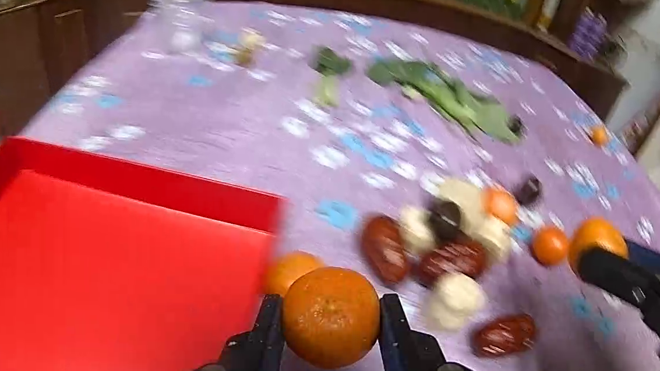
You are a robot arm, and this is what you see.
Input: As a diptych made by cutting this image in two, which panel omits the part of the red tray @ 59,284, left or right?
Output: right
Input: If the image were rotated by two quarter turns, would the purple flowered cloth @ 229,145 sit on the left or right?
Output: right
